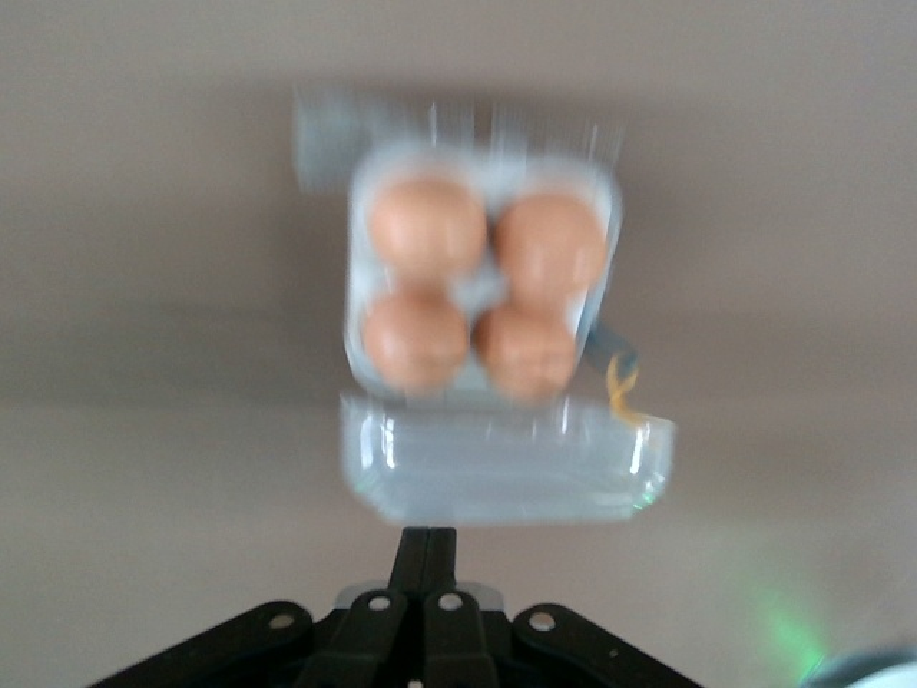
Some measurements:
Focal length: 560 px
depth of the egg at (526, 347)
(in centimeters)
23.4

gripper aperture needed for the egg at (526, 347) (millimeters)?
38

